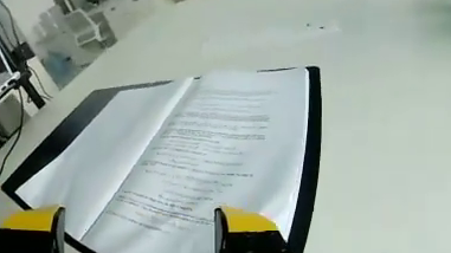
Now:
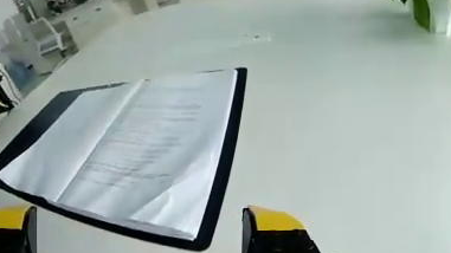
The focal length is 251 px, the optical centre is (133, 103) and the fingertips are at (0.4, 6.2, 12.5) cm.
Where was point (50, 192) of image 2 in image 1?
[75, 222]
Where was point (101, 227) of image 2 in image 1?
out of view
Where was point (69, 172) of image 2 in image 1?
[100, 198]
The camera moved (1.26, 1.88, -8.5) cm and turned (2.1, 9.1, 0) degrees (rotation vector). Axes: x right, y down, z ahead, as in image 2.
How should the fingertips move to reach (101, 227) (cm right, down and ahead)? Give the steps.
Same point in image 1: out of view, so can't triangulate
Depth by eye ~ 25.0 cm
Right of the camera ~ -3.6 cm
Down from the camera ~ 13.7 cm
From the fingertips = (right, down, depth) - fingertips = (-3.6, 13.7, 25.0) - (0.4, 6.2, 12.5) = (-4.0, 7.5, 12.5) cm
Would the fingertips close on that exact spot? no
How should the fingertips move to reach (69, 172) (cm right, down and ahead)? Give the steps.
Same point in image 1: (100, 198)
Lens distortion: small
Without the rotation = (100, 198) rotated by (-2.1, -9.1, 0) degrees = (57, 212)
Parallax in y = 212 - 172 = 40 px
Pixels from centre = 212 - 103 = 109 px
Depth = (focal length * move down - pixels from centre * move ahead) / parallax = (251 * 1.88 - 109 * (-8.5)) / 40 = (471.88 - (-926.5)) / 40 = 1398.38 / 40 = 35.0 cm
Right of the camera ~ -9.5 cm
Down from the camera ~ 10.1 cm
From the fingertips = (right, down, depth) - fingertips = (-9.5, 10.1, 35.0) - (0.4, 6.2, 12.5) = (-9.9, 3.9, 22.5) cm
Would the fingertips close on that exact spot? no
